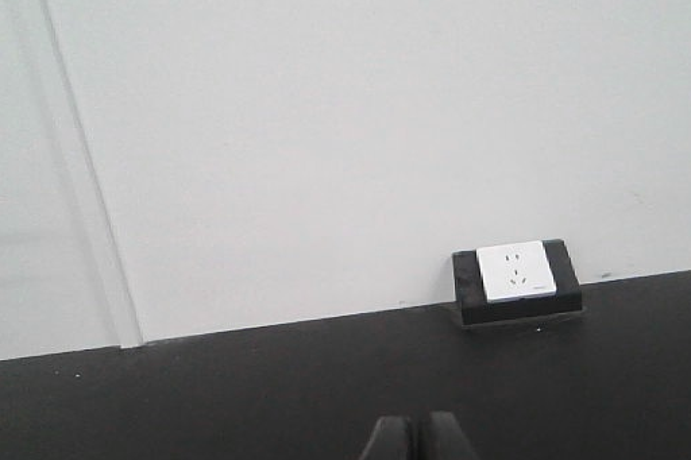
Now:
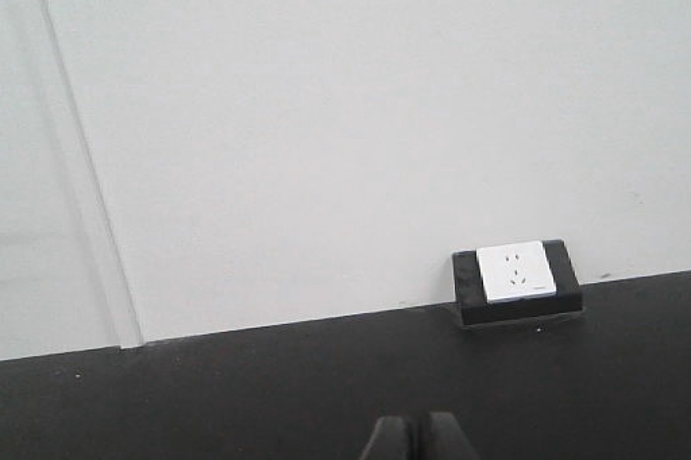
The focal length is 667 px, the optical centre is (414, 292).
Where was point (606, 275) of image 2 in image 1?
[606, 275]
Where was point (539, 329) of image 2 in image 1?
[539, 329]
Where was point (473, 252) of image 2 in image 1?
[472, 252]
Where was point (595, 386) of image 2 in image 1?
[595, 386]
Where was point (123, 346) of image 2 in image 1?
[123, 345]
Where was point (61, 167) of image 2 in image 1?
[61, 167]
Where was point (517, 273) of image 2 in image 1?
[517, 272]
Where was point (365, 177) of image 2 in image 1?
[364, 177]
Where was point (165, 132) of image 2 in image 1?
[164, 132]
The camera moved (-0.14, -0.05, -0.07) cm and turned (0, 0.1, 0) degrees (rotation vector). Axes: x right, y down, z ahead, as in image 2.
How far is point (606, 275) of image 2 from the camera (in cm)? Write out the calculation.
Match in image 1: (606, 275)
Lens distortion: small
Without the rotation = (606, 275) rotated by (0, -0.1, 0) degrees = (605, 275)
Disparity in x = 605 - 606 = -1 px, too small to triangulate
Estimated depth ≈ 89.5 cm
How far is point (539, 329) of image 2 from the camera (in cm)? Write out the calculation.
Match in image 1: (539, 329)
Lens distortion: small
Without the rotation = (539, 329) rotated by (0, -0.1, 0) degrees = (538, 329)
Disparity in x = 538 - 539 = -1 px, too small to triangulate
Estimated depth ≈ 76.4 cm
